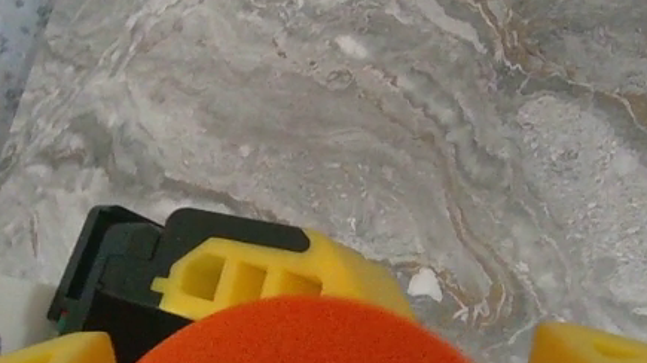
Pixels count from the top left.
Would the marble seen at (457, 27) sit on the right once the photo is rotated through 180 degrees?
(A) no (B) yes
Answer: (A)
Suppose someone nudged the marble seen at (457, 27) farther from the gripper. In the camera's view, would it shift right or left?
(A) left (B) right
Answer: (B)
